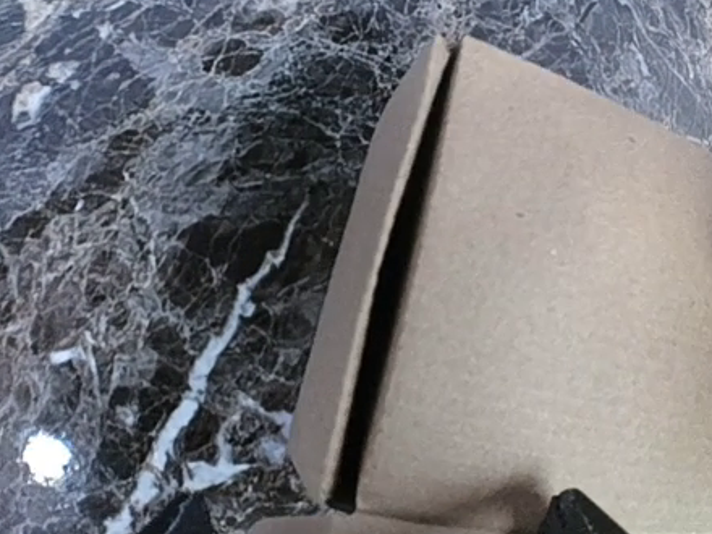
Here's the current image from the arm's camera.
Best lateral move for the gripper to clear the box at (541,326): left.
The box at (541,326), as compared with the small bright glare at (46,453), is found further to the right in the image.
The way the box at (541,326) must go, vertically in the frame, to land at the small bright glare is down.
